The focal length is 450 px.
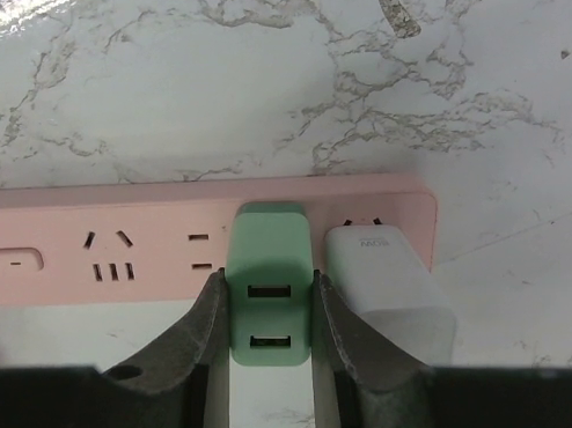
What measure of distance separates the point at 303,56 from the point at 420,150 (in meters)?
0.063

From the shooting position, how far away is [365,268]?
0.145 m

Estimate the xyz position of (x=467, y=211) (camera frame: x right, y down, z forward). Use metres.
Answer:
(0.082, -0.001, 0.205)

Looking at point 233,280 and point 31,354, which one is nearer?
point 233,280

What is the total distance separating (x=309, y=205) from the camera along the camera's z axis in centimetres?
17.1

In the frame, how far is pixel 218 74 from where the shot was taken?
178 millimetres

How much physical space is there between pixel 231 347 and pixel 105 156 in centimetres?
11.3

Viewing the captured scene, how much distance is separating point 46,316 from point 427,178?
0.190m

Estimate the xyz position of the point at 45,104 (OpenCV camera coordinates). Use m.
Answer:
(-0.096, -0.044, 0.179)

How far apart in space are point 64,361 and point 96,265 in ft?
0.275

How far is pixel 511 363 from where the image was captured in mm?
240

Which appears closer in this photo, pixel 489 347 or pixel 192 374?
pixel 192 374

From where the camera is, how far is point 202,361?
8.0cm

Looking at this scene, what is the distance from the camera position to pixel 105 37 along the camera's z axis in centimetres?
17.0

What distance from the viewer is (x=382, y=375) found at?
0.071 metres

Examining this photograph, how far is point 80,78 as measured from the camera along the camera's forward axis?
0.176m

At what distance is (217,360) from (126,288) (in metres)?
0.102

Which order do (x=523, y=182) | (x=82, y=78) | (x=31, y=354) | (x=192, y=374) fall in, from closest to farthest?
(x=192, y=374) → (x=82, y=78) → (x=523, y=182) → (x=31, y=354)

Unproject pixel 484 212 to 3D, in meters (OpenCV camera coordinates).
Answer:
(0.090, -0.001, 0.205)

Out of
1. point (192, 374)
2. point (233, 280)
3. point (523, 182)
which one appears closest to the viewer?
point (192, 374)

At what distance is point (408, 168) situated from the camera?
0.196 metres

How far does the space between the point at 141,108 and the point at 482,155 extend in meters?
0.144

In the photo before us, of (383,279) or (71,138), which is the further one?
(71,138)
